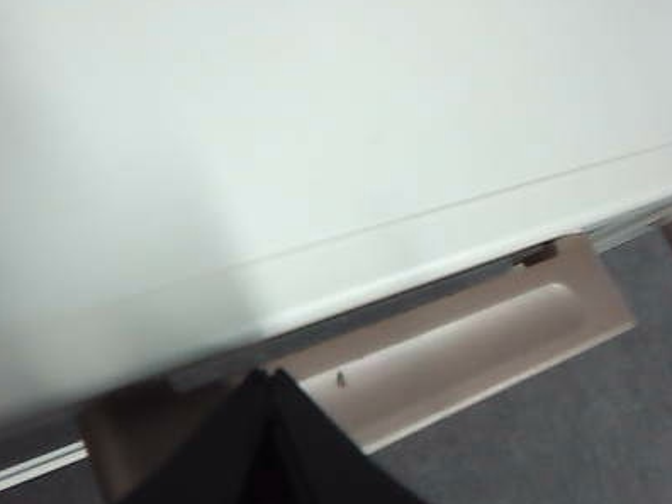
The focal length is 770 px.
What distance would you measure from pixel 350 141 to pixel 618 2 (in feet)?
0.358

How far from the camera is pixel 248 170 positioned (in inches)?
5.57

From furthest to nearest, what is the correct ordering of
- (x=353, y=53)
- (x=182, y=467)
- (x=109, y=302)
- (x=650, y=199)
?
1. (x=650, y=199)
2. (x=353, y=53)
3. (x=109, y=302)
4. (x=182, y=467)

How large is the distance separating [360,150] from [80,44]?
58 mm

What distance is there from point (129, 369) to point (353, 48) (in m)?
0.086

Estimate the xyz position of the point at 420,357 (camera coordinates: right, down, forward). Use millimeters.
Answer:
(17, 22, 162)

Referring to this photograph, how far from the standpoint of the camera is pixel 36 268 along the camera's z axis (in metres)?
0.116

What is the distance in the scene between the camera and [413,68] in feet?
0.565

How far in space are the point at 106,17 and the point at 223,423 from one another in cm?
7.9

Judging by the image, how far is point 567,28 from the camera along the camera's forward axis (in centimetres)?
20.6

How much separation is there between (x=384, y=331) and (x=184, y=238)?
0.166 feet

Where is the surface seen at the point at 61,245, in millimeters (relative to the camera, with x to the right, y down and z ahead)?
(-43, -1, 119)

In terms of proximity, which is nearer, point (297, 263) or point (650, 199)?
point (297, 263)

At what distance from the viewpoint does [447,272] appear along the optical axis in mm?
159

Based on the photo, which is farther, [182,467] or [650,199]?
[650,199]

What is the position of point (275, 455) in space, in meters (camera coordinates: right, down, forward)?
(-0.008, 0.029, 0.108)

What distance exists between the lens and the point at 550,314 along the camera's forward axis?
18.4cm

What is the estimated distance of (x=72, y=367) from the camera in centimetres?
11.4

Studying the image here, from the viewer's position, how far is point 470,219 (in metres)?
0.164

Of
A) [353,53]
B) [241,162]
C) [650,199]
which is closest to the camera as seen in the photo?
[241,162]

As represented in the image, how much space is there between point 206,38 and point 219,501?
9.4 centimetres

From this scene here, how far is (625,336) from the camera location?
479mm
